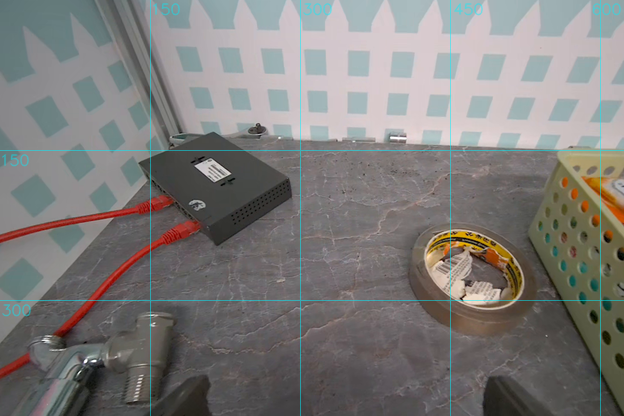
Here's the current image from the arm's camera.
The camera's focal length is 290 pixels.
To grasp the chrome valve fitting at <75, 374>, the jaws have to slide left.
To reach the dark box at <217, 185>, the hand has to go left.
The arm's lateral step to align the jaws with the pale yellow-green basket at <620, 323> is 18.1 centimeters to the right.
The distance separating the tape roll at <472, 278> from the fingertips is 19.9 centimeters.
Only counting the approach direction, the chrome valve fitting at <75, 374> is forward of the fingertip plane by 6.1 centimeters.
